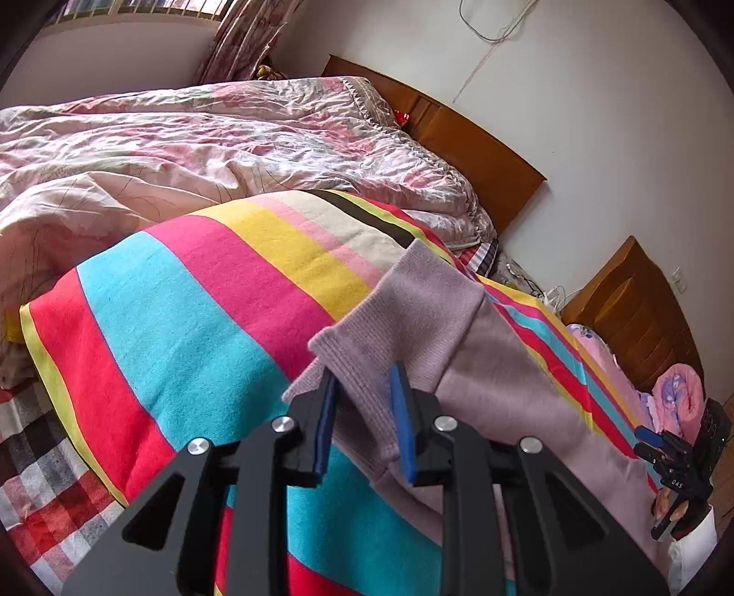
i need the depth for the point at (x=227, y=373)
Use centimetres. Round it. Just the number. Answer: 12
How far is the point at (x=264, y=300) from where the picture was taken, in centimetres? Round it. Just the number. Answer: 15
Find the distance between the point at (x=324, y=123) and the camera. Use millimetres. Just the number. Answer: 1081
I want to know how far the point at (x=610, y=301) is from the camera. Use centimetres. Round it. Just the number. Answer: 114
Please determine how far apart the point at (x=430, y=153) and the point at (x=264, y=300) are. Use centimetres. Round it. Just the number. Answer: 138
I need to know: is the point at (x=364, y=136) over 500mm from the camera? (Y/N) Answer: Y.
